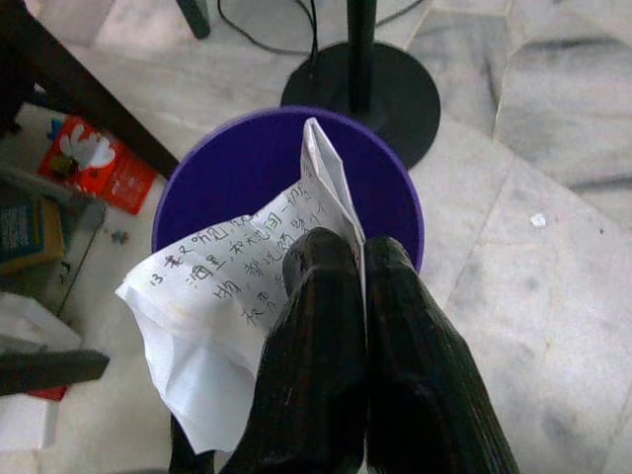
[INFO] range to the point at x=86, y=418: 67.2 cm
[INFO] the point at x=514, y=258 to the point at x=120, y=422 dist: 71.5 cm
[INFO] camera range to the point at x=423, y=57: 77.3 cm
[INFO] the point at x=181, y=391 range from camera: 10.5 cm
